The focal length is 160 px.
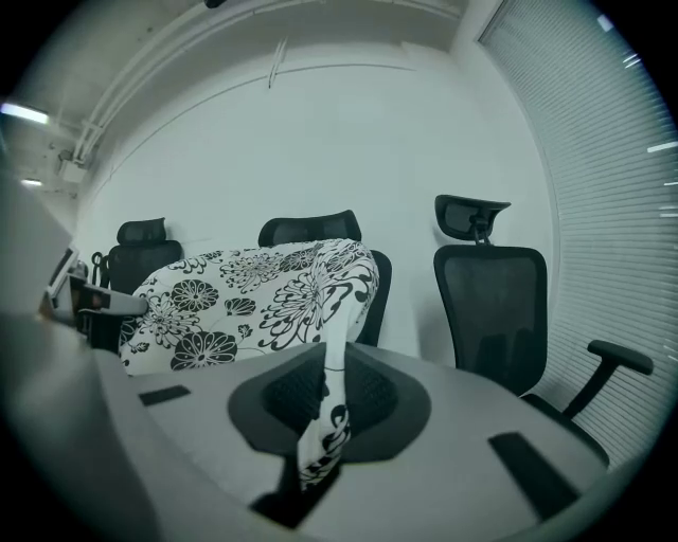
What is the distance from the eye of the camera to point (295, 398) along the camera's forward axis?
0.065 meters

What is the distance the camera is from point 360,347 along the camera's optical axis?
0.302ft

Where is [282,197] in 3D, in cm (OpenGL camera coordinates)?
(-12.2, 15.5, -32.3)

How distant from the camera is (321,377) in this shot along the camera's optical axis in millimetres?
88

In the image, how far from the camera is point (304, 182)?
31.3 cm

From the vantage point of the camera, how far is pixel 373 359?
77mm

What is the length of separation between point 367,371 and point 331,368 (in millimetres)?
30

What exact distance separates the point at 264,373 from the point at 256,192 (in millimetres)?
385

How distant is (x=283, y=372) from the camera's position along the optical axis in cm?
6.3

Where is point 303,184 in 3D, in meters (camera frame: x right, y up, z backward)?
(-0.074, 0.177, -0.314)

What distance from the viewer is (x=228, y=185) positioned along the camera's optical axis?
341mm

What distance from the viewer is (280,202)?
325 millimetres

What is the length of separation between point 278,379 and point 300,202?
0.324m

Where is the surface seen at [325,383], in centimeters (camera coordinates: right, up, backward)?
(-0.8, -7.4, -8.9)

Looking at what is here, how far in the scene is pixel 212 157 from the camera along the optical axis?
34.5 centimetres
